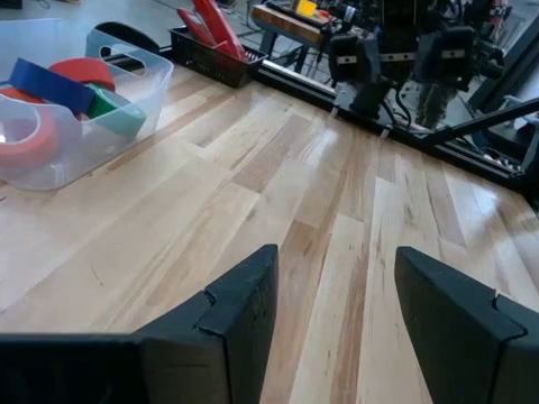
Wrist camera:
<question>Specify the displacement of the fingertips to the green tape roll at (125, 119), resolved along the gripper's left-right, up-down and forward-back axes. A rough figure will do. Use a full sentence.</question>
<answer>I can touch the green tape roll at (125, 119) with my fingertips by moving 188 mm to the left, 13 mm up and 264 mm forward.</answer>
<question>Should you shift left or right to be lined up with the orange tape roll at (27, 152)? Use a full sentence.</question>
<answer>Relative to the gripper, the orange tape roll at (27, 152) is on the left.</answer>
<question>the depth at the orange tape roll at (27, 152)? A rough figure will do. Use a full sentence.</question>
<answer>The orange tape roll at (27, 152) has a depth from the camera of 277 mm.</answer>
